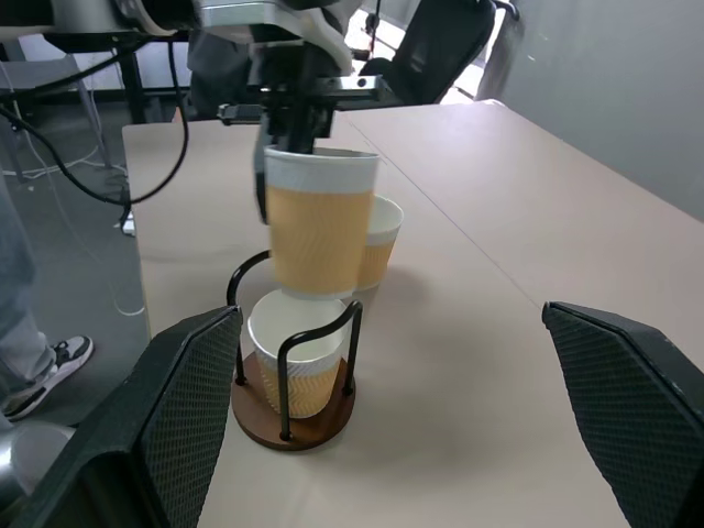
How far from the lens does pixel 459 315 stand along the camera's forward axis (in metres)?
0.454

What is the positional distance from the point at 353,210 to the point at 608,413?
19.7 cm

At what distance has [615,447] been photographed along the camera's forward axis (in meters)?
0.078

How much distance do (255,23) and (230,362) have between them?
0.199 meters

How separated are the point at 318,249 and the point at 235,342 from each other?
0.171 metres

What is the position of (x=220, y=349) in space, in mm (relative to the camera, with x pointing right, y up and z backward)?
(-27, -17, -91)

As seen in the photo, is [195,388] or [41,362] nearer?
[195,388]

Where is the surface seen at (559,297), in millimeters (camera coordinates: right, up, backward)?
(237, -34, -490)

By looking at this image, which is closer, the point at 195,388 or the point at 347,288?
the point at 195,388

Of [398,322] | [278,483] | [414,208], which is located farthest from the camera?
[414,208]

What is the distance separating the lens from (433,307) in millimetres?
457

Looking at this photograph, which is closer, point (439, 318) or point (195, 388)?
point (195, 388)

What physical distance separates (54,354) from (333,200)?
1.497 meters

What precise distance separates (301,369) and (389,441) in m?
0.111

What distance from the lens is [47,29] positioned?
292mm

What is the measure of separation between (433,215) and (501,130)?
1.190ft

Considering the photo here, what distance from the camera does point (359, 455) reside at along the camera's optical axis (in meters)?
0.331

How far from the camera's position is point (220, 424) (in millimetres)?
88

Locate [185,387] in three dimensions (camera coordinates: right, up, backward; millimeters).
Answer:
(-27, -20, -72)

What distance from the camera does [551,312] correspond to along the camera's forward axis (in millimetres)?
102

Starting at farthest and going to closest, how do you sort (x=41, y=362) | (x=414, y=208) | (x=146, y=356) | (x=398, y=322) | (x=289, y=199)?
1. (x=41, y=362)
2. (x=414, y=208)
3. (x=398, y=322)
4. (x=289, y=199)
5. (x=146, y=356)

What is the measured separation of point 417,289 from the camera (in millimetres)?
475

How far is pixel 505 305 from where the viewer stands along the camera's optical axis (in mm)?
472
